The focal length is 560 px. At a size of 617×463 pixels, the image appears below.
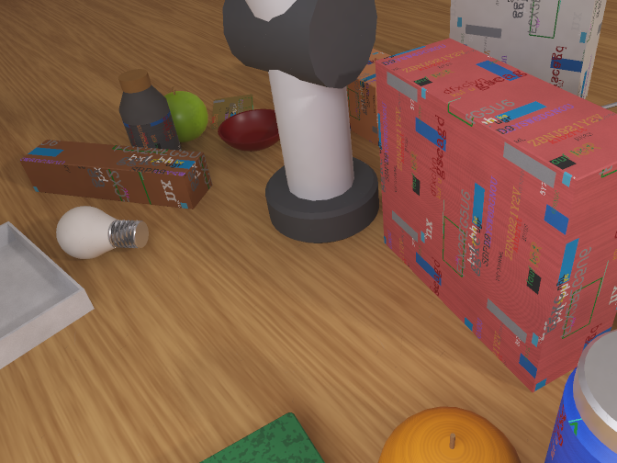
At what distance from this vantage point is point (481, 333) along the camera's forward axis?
1.317 ft

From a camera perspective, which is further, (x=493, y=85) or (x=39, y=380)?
(x=39, y=380)

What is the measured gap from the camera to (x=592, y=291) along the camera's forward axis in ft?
1.083

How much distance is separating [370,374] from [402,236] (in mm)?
123

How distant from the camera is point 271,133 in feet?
2.238

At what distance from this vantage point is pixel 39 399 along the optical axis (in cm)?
41.9

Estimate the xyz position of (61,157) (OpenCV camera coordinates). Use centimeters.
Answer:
(-26.1, -7.9, 61.5)

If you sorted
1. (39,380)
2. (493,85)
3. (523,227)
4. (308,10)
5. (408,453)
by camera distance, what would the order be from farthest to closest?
(39,380), (308,10), (493,85), (523,227), (408,453)

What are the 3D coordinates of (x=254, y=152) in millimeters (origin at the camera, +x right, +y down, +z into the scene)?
(-62, -93, 661)

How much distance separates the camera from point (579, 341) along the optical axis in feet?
1.177

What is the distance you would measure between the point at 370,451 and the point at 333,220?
207 mm

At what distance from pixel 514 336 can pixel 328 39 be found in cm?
24.3

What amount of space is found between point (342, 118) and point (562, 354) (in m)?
0.250

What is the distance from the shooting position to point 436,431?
281mm

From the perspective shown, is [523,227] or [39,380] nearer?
[523,227]

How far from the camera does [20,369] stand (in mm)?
444

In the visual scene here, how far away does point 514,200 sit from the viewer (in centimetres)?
31.2

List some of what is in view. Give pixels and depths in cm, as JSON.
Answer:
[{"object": "bottle", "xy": [146, 113], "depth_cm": 59.5}, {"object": "box", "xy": [512, 200], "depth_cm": 31.3}, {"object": "bulb", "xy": [97, 232], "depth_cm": 51.1}]
